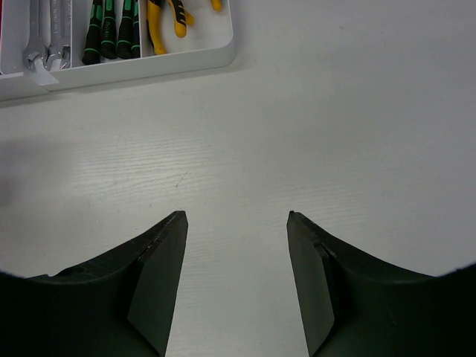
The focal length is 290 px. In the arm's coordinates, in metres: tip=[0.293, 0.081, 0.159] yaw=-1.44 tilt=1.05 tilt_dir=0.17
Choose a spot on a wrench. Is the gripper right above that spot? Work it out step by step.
Wrench: at (35, 50)
Spot straight below the gripper: (248, 227)
Error right in the image ≈ -0.258 m
Error up in the image ≈ 0.213 m
Image right, in the arm's axes = (cos(yaw), sin(yaw)) = (cos(-1.44), sin(-1.44)) = (0.130, -0.991)
Image up, in the arm's axes = (-sin(yaw), cos(yaw)) = (0.991, 0.130)
Move = error right × image right + error up × image up = -0.258 × (0.130, -0.991) + 0.213 × (0.991, 0.130) = (0.178, 0.283) m
Goal = tip + move = (0.293, 0.081) + (0.178, 0.283) = (0.471, 0.364) m
Distance to move = √(0.178² + 0.283²) = 0.334 m
Lined up (within 0.02 m)? 0.334 ≥ 0.02, so no
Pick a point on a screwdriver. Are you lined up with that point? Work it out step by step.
Screwdriver: at (91, 57)
Spot straight below the gripper: (248, 227)
Error right in the image ≈ -0.180 m
Error up in the image ≈ 0.194 m
Image right, in the arm's axes = (cos(yaw), sin(yaw)) = (cos(-1.44), sin(-1.44)) = (0.130, -0.991)
Image up, in the arm's axes = (-sin(yaw), cos(yaw)) = (0.991, 0.130)
Move = error right × image right + error up × image up = -0.180 × (0.130, -0.991) + 0.194 × (0.991, 0.130) = (0.169, 0.204) m
Goal = tip + move = (0.293, 0.081) + (0.169, 0.204) = (0.462, 0.285) m
Distance to move = √(0.169² + 0.204²) = 0.265 m
Lined up (within 0.02 m)? 0.265 ≥ 0.02, so no
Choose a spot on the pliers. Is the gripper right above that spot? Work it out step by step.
Pliers: at (182, 18)
Spot straight below the gripper: (248, 227)
Error right in the image ≈ -0.067 m
Error up in the image ≈ 0.219 m
Image right, in the arm's axes = (cos(yaw), sin(yaw)) = (cos(-1.44), sin(-1.44)) = (0.130, -0.991)
Image up, in the arm's axes = (-sin(yaw), cos(yaw)) = (0.991, 0.130)
Move = error right × image right + error up × image up = -0.067 × (0.130, -0.991) + 0.219 × (0.991, 0.130) = (0.208, 0.095) m
Goal = tip + move = (0.293, 0.081) + (0.208, 0.095) = (0.501, 0.176) m
Distance to move = √(0.208² + 0.095²) = 0.229 m
Lined up (within 0.02 m)? 0.229 ≥ 0.02, so no
